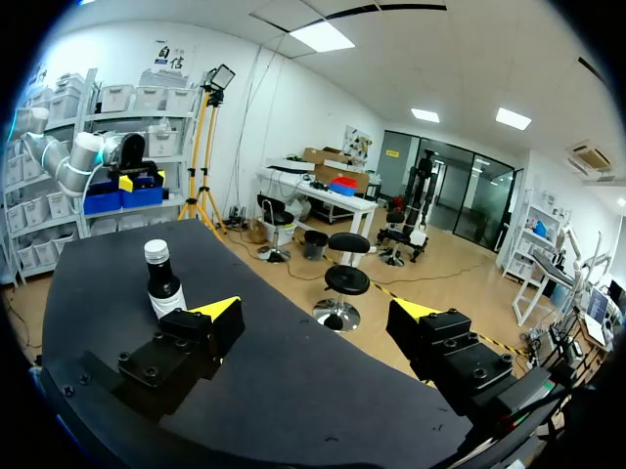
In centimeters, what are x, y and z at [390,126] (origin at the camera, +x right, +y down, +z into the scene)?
(192.8, -283.6, 474.6)

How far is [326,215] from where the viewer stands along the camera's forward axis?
3.301m

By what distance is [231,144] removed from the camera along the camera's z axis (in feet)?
7.408

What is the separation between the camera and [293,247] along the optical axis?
7.858 feet

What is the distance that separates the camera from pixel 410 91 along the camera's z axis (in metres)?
2.527

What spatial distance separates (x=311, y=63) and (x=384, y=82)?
3.869 feet

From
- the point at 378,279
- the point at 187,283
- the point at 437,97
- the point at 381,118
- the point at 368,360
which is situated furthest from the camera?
the point at 381,118

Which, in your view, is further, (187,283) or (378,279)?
(378,279)

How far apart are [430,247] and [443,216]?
5.701 feet

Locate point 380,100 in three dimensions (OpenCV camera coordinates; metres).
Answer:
(1.246, -2.646, 3.364)

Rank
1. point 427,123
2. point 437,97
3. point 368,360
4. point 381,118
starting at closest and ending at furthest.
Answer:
point 368,360, point 437,97, point 427,123, point 381,118

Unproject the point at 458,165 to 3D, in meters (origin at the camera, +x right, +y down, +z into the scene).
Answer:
(3.310, -1.591, 3.882)

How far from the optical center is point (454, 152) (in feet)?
12.736

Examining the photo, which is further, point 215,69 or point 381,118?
point 381,118

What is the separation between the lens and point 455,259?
2869 mm

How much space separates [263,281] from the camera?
53.1 cm

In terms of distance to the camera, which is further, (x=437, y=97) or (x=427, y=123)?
(x=427, y=123)

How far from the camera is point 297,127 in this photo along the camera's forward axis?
9.569ft

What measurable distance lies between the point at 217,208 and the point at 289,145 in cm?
142.7

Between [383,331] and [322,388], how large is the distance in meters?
1.285

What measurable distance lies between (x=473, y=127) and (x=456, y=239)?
2.493 m

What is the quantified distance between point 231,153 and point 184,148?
694 mm

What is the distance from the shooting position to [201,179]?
6.837 feet
